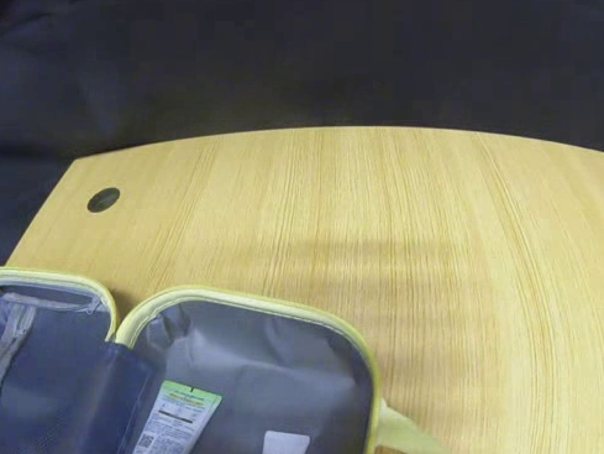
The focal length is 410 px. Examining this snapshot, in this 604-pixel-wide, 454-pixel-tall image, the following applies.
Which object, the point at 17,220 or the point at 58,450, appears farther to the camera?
the point at 17,220

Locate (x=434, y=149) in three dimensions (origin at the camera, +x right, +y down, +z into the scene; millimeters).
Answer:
(184, -127, 514)

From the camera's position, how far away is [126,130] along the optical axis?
52.8cm

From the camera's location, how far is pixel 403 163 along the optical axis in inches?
19.61

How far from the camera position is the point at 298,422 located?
275 mm

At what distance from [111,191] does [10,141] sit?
196mm

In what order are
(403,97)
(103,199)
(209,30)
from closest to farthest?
(209,30) → (403,97) → (103,199)

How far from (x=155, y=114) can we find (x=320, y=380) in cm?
43.8

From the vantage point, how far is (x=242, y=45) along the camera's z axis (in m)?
0.411

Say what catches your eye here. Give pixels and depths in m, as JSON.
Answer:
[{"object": "bench", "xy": [516, 271], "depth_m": 0.372}, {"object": "open suitcase", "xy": [134, 444], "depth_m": 0.257}]

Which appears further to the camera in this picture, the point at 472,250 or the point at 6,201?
the point at 6,201

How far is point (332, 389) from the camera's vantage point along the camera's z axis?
0.951ft

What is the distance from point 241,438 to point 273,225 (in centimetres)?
26.1

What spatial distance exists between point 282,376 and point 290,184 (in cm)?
27.2

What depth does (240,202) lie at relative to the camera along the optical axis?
0.483 meters

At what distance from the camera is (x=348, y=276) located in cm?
38.9

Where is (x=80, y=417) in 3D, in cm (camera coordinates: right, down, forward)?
(-16.4, 15.9, 23.1)

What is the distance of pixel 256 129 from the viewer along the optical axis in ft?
1.861
